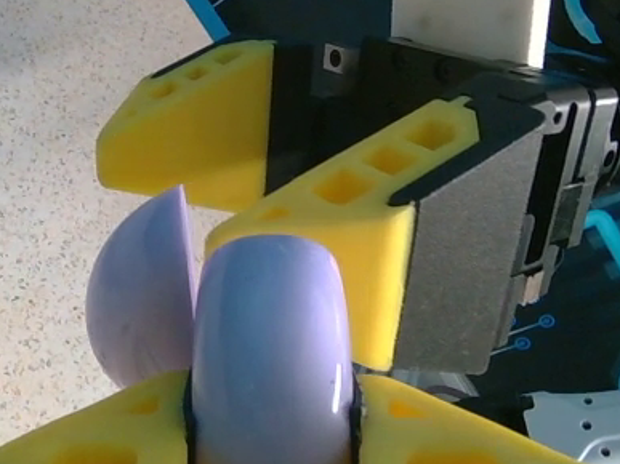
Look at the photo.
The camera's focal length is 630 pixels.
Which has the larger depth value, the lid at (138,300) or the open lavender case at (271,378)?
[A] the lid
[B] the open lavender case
A
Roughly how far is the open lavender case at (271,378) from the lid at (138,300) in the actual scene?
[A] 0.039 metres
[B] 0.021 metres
A
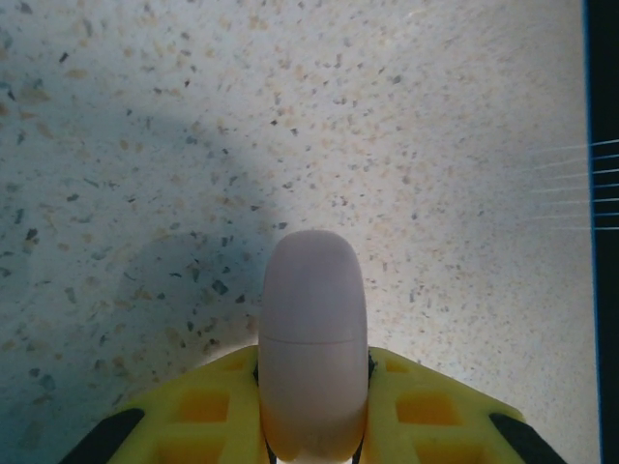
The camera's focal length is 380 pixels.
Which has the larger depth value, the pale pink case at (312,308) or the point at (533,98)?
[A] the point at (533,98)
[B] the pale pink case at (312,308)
A
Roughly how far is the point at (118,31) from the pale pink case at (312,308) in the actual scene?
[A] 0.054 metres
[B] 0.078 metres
B
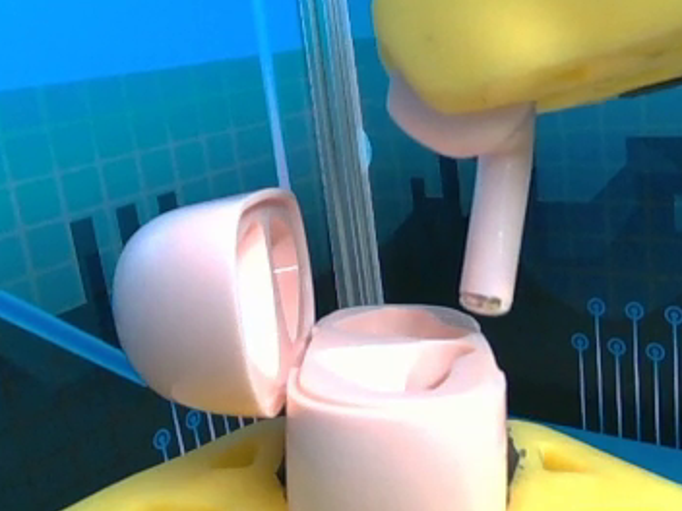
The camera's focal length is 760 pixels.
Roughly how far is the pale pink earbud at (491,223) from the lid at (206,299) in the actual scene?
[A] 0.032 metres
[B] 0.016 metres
A
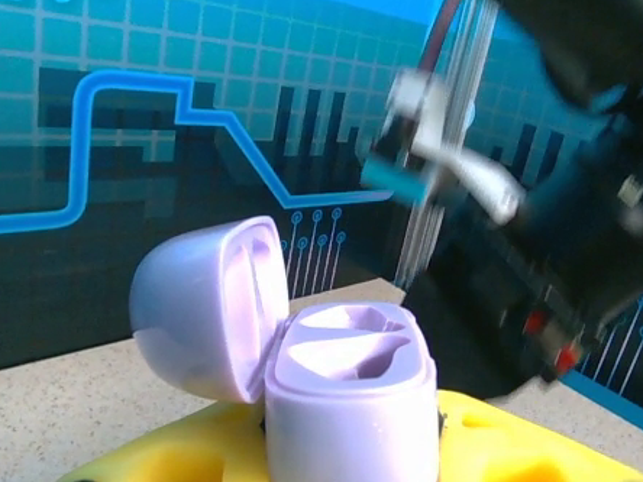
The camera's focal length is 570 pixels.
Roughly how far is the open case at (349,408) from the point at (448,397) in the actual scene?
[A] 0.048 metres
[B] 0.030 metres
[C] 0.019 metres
B
